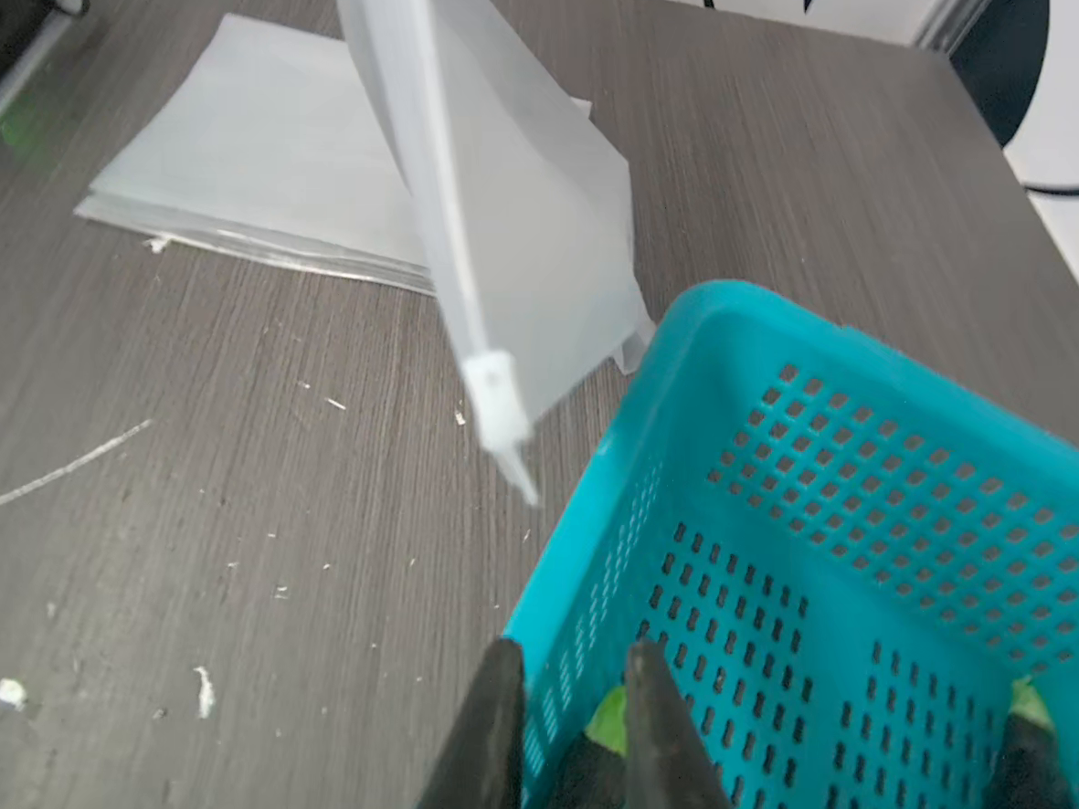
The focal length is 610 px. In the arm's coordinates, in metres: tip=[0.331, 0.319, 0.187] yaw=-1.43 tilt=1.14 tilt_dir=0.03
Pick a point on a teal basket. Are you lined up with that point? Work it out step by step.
Teal basket: at (862, 551)
Where the gripper would land if lowered vertically: (491, 764)
Gap right in the picture ≈ 0.154 m
Gap up in the picture ≈ 0.075 m
Picture right, in the arm's axes = (cos(yaw), sin(yaw)) = (cos(-1.43), sin(-1.43)) = (0.140, -0.990)
Picture up, in the arm's axes = (-sin(yaw), cos(yaw)) = (0.990, 0.140)
Move = gap right * picture right + gap up * picture up = 0.154 * (0.140, -0.990) + 0.075 * (0.990, 0.140) = (0.096, -0.142) m
Goal = tip + move = (0.331, 0.319) + (0.096, -0.142) = (0.427, 0.177) m
Length of the move = sqrt(0.096^2 + (-0.142)^2) = 0.171 m
Lined up (within 0.02 m)? 0.171 >= 0.02, so no
